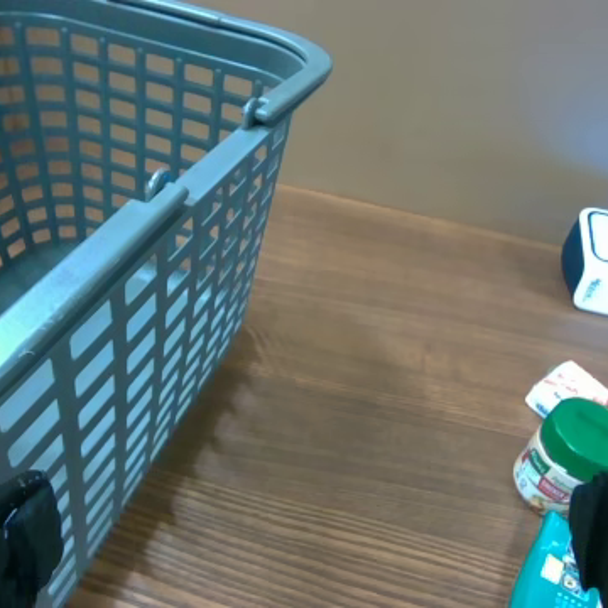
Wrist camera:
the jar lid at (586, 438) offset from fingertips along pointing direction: 26.0 centimeters
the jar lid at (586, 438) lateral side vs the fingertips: right
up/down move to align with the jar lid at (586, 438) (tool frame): down: 20.3 centimeters
